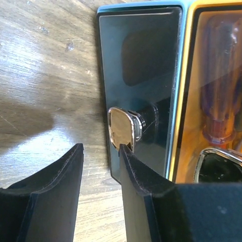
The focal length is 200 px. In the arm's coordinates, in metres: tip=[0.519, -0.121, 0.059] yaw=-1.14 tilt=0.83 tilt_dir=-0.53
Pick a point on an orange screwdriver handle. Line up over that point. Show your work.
Orange screwdriver handle: pixel (226, 91)
Where the gripper would land: (75, 132)
Error right in the picture ~ 0.033 m
Error up in the picture ~ 0.052 m
Picture right, in the arm's axes = (cos(yaw), sin(yaw)) = (cos(-1.14), sin(-1.14)) = (0.418, -0.909)
Picture up, in the arm's axes = (-sin(yaw), cos(yaw)) = (0.909, 0.418)
Move = error right * picture right + error up * picture up = 0.033 * (0.418, -0.909) + 0.052 * (0.909, 0.418) = (0.061, -0.008) m
Goal = tip + move = (0.519, -0.121) + (0.061, -0.008) = (0.580, -0.129) m
Distance to move = sqrt(0.061**2 + (-0.008)**2) = 0.062 m
Lined up already (within 0.02 m)? 0.062 >= 0.02, so no
